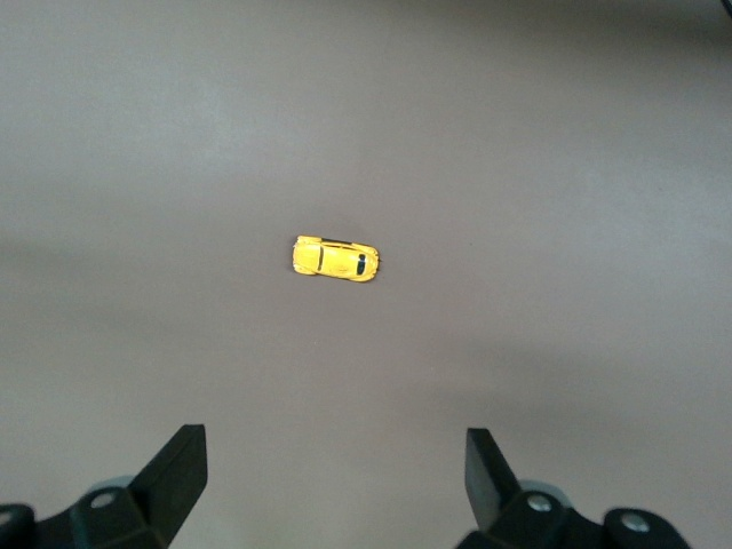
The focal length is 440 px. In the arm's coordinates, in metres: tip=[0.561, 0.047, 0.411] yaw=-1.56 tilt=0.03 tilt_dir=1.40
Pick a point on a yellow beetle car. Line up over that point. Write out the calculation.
Yellow beetle car: at (316, 256)
Going straight down, the gripper lands at: (366, 286)
Offset right in the picture ≈ -0.060 m
Offset up in the picture ≈ 0.042 m
Picture right, in the arm's axes = (cos(yaw), sin(yaw)) = (cos(-1.56), sin(-1.56)) = (0.011, -1.000)
Picture up, in the arm's axes = (-sin(yaw), cos(yaw)) = (1.000, 0.011)
Move = offset right * picture right + offset up * picture up = -0.060 * (0.011, -1.000) + 0.042 * (1.000, 0.011) = (0.041, 0.060) m
Goal = tip + move = (0.561, 0.047) + (0.041, 0.060) = (0.602, 0.107) m
Length of the move = sqrt(0.041^2 + 0.060^2) = 0.073 m
Already lined up (within 0.02 m)? 0.073 >= 0.02, so no
